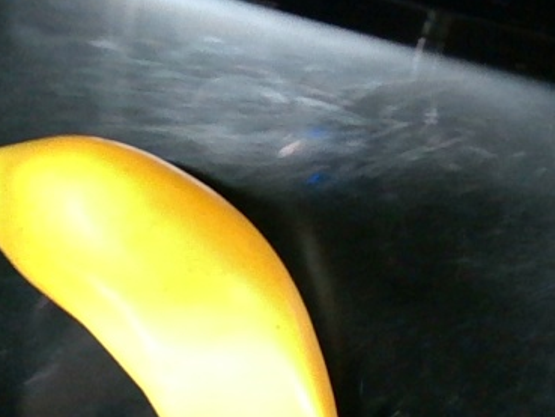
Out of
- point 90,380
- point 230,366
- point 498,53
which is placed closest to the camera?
point 230,366

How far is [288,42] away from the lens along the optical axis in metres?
0.147

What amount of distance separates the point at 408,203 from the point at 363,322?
0.114ft

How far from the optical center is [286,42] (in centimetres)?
14.7

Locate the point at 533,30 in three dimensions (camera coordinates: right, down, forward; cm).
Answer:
(6.2, -4.3, 14.0)

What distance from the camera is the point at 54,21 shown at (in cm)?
15.3

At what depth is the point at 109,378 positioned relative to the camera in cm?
16.2

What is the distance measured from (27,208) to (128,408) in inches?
2.95

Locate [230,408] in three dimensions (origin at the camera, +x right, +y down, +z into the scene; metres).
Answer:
(-0.009, 0.039, 0.110)

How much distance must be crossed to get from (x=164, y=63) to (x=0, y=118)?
0.149 ft

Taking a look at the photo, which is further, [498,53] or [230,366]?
[498,53]

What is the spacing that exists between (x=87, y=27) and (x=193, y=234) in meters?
0.069

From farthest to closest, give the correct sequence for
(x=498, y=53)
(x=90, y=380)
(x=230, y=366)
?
1. (x=90, y=380)
2. (x=498, y=53)
3. (x=230, y=366)

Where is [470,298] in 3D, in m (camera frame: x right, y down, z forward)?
(0.052, 0.025, 0.154)

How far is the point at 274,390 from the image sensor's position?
0.362ft

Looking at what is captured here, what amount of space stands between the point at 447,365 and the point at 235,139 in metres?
0.085

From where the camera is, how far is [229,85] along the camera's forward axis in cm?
15.0

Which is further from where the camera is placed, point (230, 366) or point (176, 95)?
point (176, 95)

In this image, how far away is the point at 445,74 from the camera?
0.144 m

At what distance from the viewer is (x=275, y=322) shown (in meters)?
0.111

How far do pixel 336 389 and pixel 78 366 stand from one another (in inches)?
2.84

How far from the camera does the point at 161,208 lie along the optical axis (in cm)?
11.4
